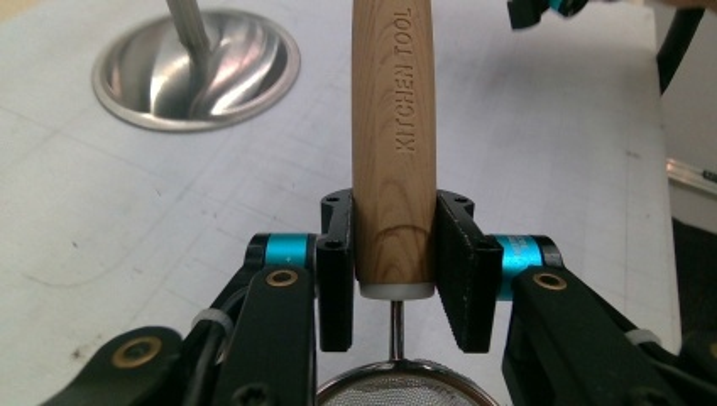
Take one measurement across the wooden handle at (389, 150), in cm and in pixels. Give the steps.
Actual span ≈ 1.9 cm
Edges: (354, 150), (435, 150)
Span in pixels = 435 - 354 = 81 px
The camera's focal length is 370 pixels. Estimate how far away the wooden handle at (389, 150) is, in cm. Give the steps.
Distance = focal length × actual span / span in pixels = 370 × 1.9 / 81 = 8.7 cm
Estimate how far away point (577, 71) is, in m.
0.310
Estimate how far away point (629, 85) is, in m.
0.305
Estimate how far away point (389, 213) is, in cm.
8.1
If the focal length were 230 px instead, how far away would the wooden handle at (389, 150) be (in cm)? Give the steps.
Distance = focal length × actual span / span in pixels = 230 × 1.9 / 81 = 5.4 cm
